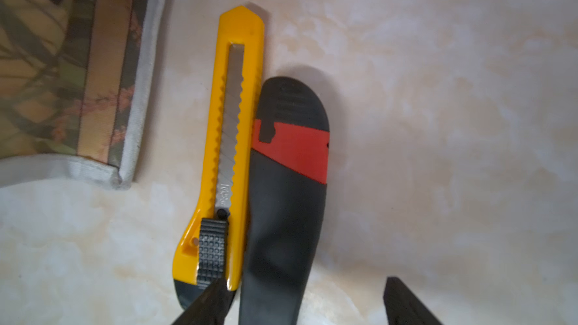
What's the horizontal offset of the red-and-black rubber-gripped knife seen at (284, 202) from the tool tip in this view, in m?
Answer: Left by 0.011 meters.
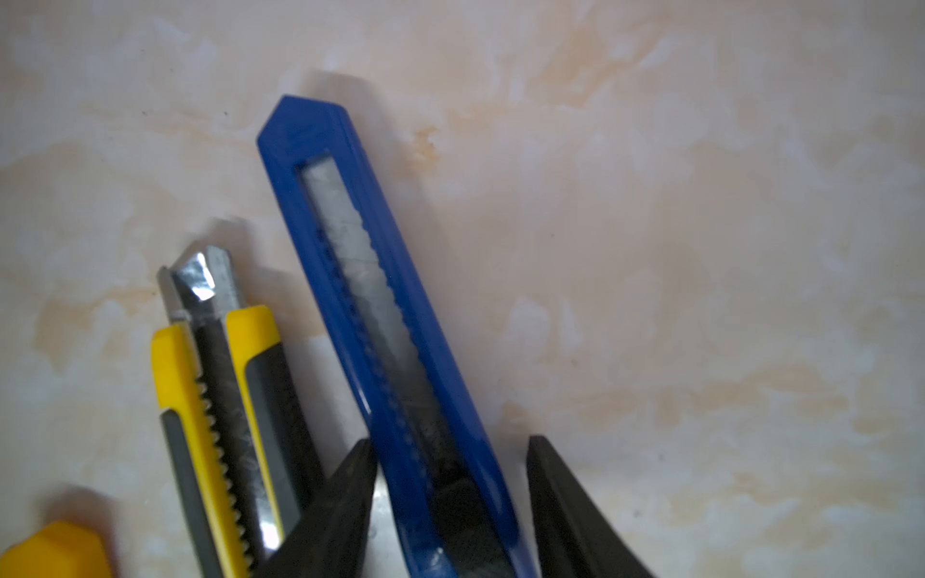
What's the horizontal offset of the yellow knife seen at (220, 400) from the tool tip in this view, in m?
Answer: Left by 0.060 meters.
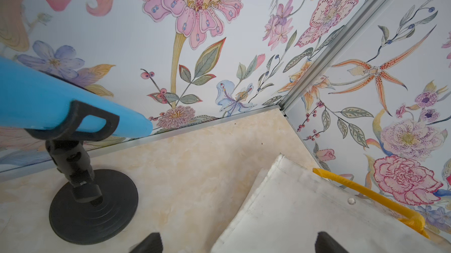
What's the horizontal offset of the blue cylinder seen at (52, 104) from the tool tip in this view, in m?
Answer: Left by 0.116 meters.
